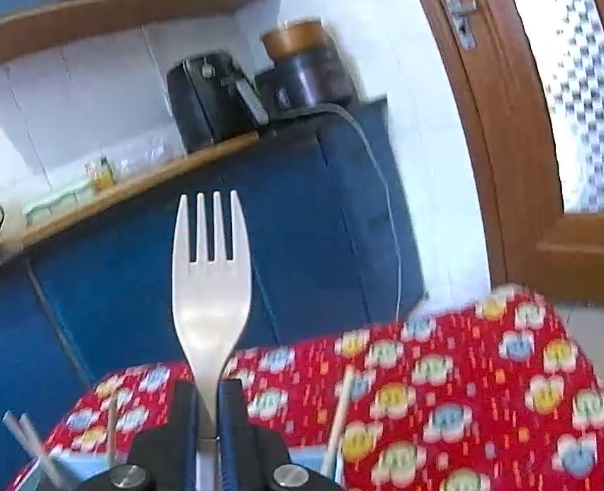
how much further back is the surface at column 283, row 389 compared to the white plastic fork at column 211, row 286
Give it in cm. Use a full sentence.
Relative to the white plastic fork at column 211, row 286, the surface at column 283, row 389 is further back by 28.4 cm.
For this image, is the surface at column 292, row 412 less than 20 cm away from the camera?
Nope.
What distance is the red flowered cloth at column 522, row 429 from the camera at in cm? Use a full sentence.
The picture puts the red flowered cloth at column 522, row 429 at a depth of 27.7 cm.
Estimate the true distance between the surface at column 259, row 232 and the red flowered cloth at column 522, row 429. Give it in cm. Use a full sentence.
The straight-line distance between the surface at column 259, row 232 and the red flowered cloth at column 522, row 429 is 84.3 cm.
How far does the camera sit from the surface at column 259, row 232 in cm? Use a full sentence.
The range from the camera to the surface at column 259, row 232 is 105.7 cm.
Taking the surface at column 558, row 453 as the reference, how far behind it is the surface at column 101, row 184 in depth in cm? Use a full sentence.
With the surface at column 558, row 453 set to zero depth, the surface at column 101, row 184 sits at 92.1 cm.
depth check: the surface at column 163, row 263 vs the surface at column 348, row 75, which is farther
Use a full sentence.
Looking at the surface at column 163, row 263 and the surface at column 348, row 75, the one further back is the surface at column 348, row 75.
